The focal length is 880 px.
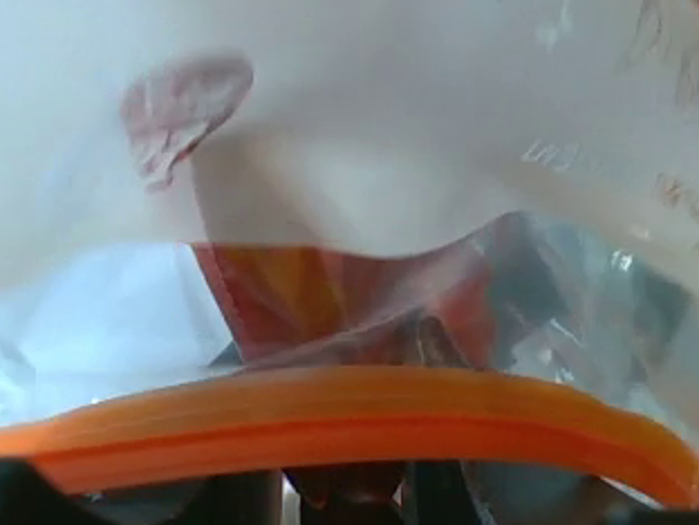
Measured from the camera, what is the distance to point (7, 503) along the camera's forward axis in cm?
3.4

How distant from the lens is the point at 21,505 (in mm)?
34

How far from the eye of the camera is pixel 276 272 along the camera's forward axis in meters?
0.10

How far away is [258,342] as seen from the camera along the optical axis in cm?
10.3

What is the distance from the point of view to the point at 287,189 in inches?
4.11

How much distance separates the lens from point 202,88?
4.14 inches

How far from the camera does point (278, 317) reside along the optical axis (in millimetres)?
104

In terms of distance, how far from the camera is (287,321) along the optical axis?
0.342ft
